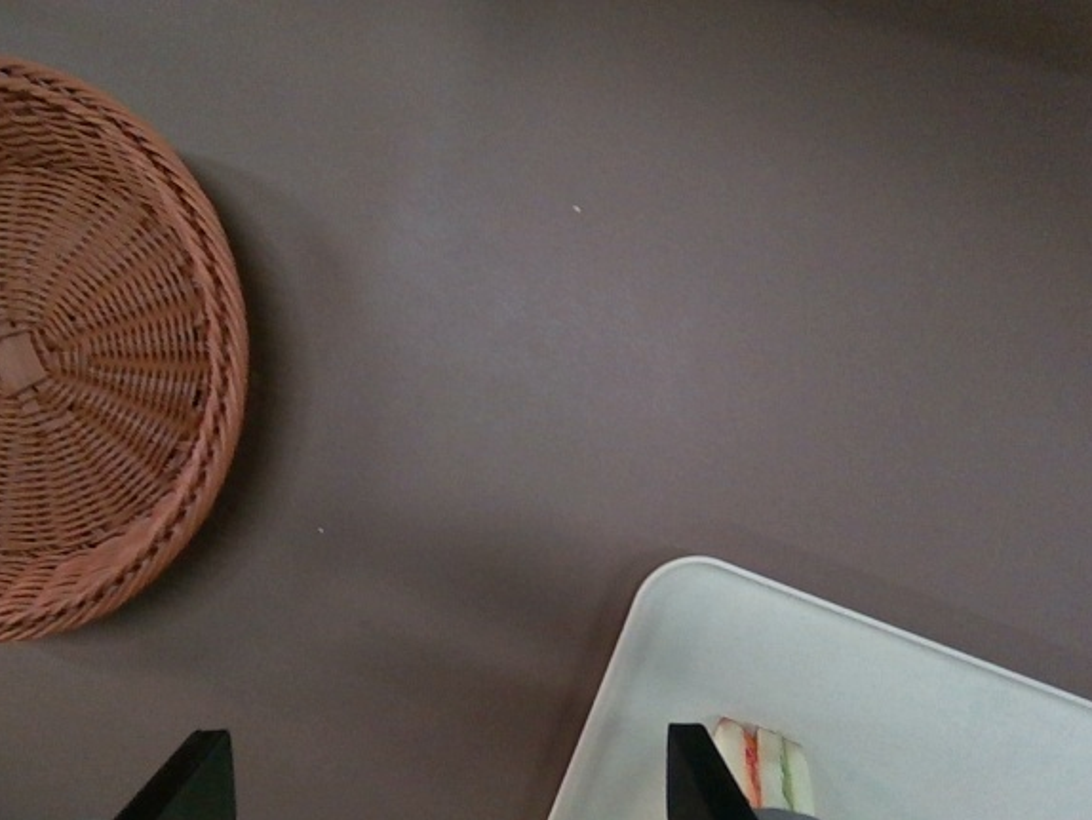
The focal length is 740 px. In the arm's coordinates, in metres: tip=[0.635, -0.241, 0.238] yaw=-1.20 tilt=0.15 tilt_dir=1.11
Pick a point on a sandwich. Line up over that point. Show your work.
Sandwich: pixel (765, 760)
Going straight down, the gripper lands at: (521, 540)
Error right in the image ≈ 0.128 m
Error up in the image ≈ -0.114 m
Image right, in the arm's axes = (cos(yaw), sin(yaw)) = (cos(-1.20), sin(-1.20)) = (0.362, -0.932)
Image up, in the arm's axes = (-sin(yaw), cos(yaw)) = (0.932, 0.362)
Move = error right × image right + error up × image up = 0.128 × (0.362, -0.932) + (-0.114) × (0.932, 0.362) = (-0.060, -0.161) m
New position = tip + move = (0.635, -0.241) + (-0.060, -0.161) = (0.575, -0.402) m
Distance to move = √((-0.060)² + (-0.161)²) = 0.172 m
Lined up before moving (within 0.02 m)? 0.172 ≥ 0.02, so no
